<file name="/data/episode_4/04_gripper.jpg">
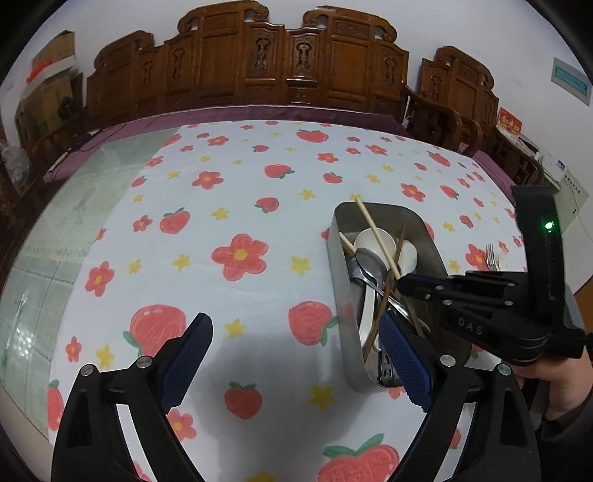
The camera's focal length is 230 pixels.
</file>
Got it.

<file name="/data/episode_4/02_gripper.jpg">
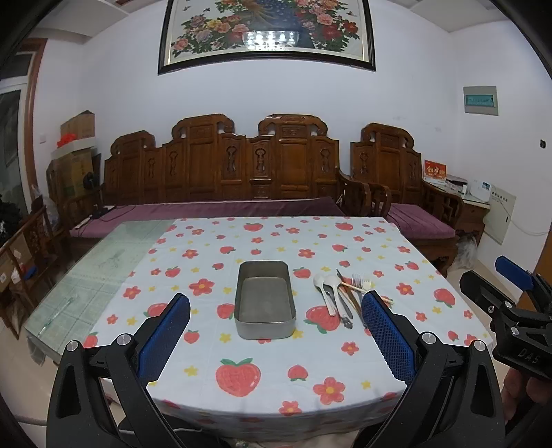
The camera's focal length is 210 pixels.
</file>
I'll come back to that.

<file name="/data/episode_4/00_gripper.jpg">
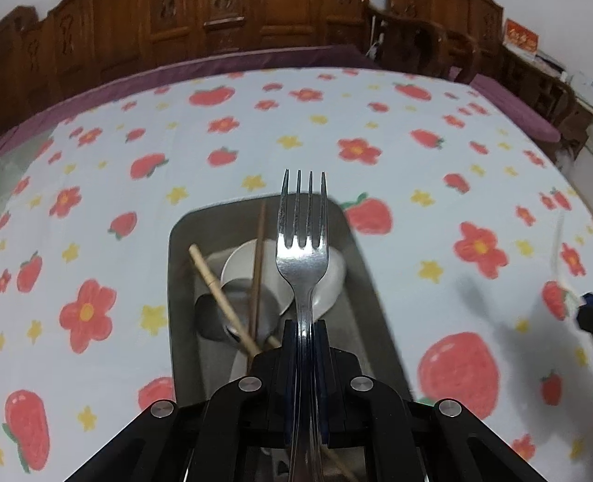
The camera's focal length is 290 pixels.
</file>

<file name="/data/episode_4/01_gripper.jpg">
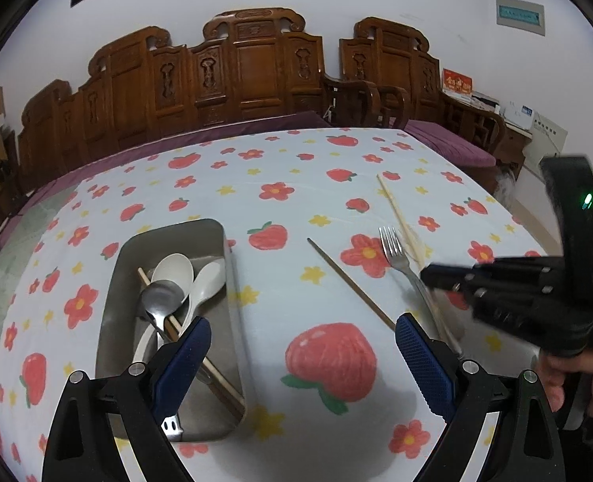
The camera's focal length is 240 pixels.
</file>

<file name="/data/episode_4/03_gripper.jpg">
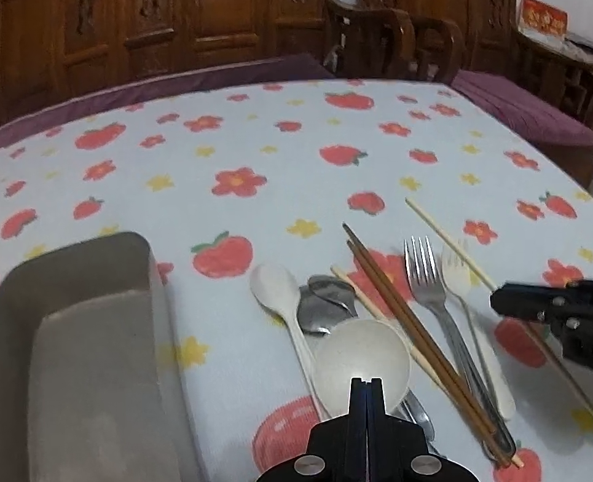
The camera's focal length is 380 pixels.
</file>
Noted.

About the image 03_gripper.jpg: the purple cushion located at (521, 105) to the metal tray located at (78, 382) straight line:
120cm
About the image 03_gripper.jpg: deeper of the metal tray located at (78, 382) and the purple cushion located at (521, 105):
The purple cushion
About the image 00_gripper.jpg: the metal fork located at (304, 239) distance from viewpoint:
15cm
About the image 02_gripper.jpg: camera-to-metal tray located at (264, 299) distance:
49cm
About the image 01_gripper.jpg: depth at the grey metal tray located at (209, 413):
15cm
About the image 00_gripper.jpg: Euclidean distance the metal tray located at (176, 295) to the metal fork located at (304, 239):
9cm
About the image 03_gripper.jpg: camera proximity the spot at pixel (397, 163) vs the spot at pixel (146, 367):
The spot at pixel (146, 367)
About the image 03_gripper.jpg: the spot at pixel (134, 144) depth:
46cm
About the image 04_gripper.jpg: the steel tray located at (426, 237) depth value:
25cm
